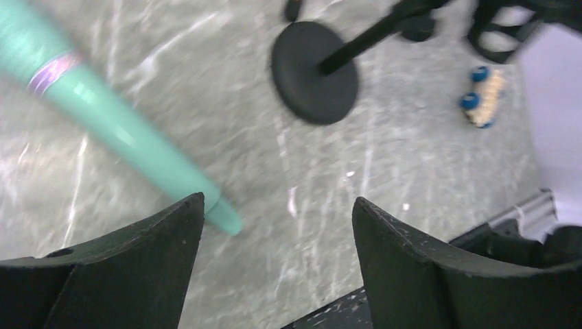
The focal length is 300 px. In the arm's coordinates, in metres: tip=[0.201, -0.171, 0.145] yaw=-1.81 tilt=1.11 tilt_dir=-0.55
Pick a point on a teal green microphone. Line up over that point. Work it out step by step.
Teal green microphone: at (41, 61)
Going straight down, the gripper lands at: (213, 202)
Error right in the picture ≈ -0.115 m
Error up in the picture ≈ 0.082 m
Picture right, in the arm's axes = (cos(yaw), sin(yaw)) = (cos(-1.81), sin(-1.81)) = (-0.237, -0.972)
Picture up, in the arm's axes = (-sin(yaw), cos(yaw)) = (0.972, -0.237)
Move = error right × picture right + error up × picture up = -0.115 × (-0.237, -0.972) + 0.082 × (0.972, -0.237) = (0.107, 0.092) m
New position = tip + move = (0.201, -0.171) + (0.107, 0.092) = (0.308, -0.079) m
Length of the move = √(0.107² + 0.092²) = 0.141 m
Lined up before the move (within 0.02 m)? 0.141 ≥ 0.02, so no
